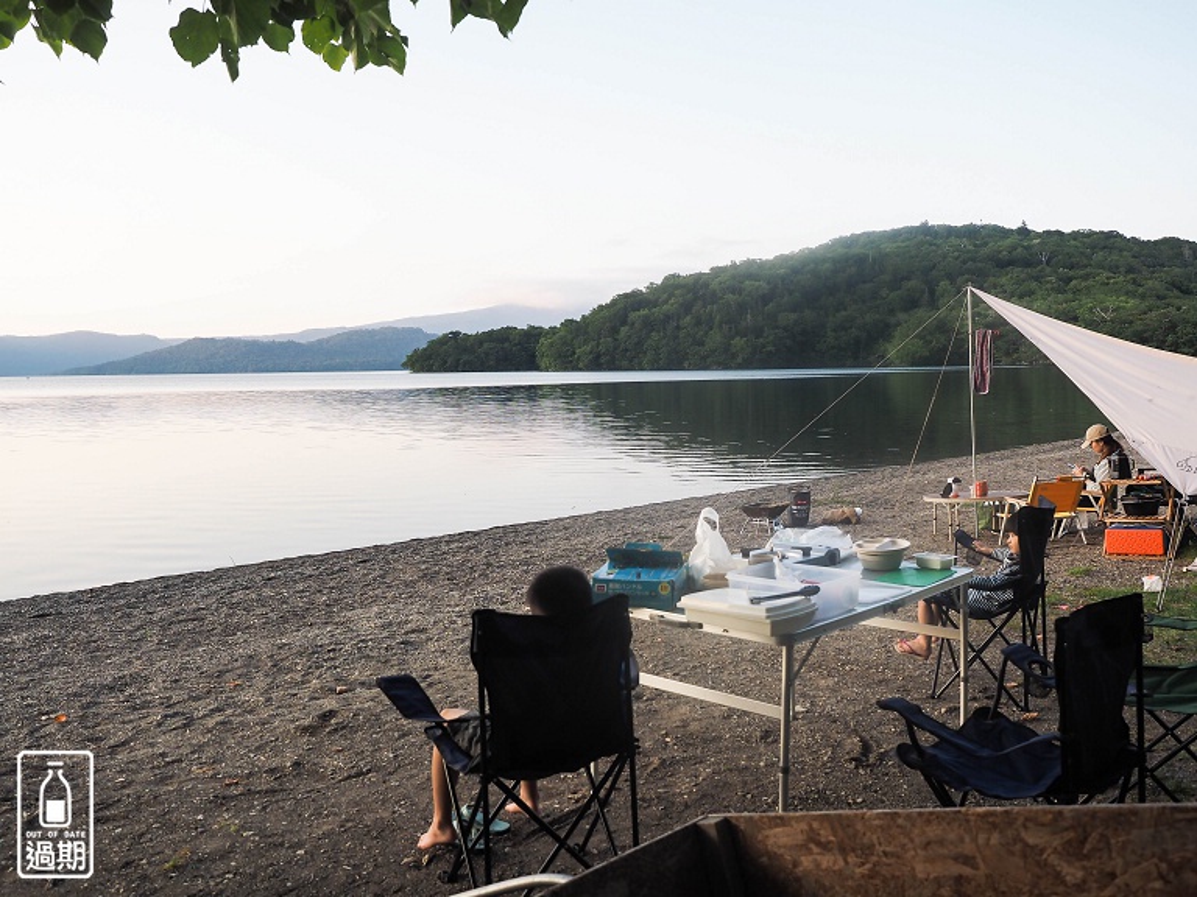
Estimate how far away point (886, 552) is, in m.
4.08
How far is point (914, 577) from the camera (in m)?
4.01
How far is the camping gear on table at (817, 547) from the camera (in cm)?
428.5
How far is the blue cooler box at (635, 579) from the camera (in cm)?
375.6
